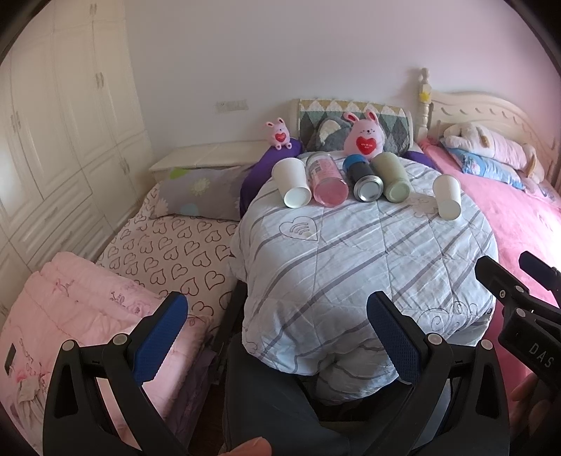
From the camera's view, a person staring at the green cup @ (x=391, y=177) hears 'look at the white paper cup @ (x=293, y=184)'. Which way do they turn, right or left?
left
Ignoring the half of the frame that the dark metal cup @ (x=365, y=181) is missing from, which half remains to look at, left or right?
right
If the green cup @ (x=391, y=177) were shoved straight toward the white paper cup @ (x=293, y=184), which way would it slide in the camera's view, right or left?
left
